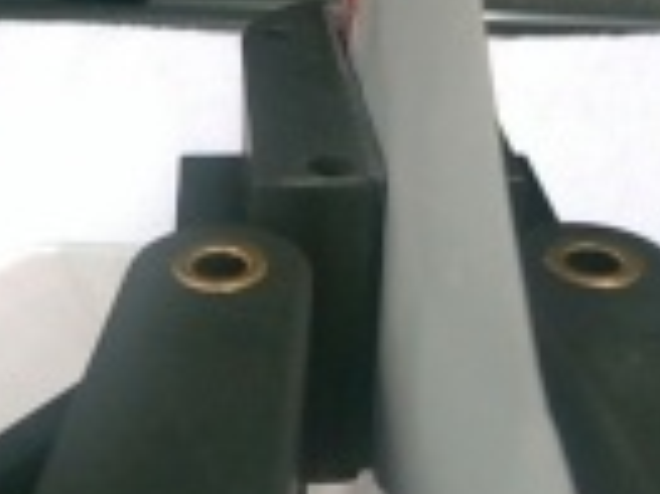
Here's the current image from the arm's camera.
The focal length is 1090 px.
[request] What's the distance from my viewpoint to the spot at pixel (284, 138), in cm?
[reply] That's 9.4cm.
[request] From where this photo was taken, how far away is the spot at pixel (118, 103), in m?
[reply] Roughly 0.419m.
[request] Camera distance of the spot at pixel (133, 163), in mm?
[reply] 399mm, roughly.
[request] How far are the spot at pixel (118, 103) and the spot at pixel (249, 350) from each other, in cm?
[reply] I get 36.2cm.
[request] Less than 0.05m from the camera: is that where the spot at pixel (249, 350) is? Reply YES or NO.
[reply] NO
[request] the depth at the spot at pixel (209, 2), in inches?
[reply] Around 55.0in.
